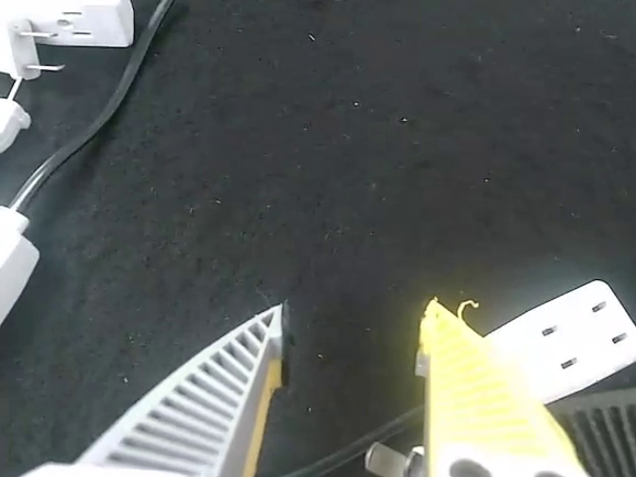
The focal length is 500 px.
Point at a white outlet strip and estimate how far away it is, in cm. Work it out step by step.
Pixel: (565, 340)
Endpoints: (523, 367), (626, 312)
Apparent size = sqrt((626 - 523)**2 + (367 - 312)**2) = 117 px
Physical size ~ 4.2 cm
Depth = focal length * physical size / apparent size = 500 * 4.2 / 117 = 17.9 cm
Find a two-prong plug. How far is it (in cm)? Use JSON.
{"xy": [21, 52], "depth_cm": 20.0}
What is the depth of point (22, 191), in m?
0.179
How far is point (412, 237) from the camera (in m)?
0.200
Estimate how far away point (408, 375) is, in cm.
17.5
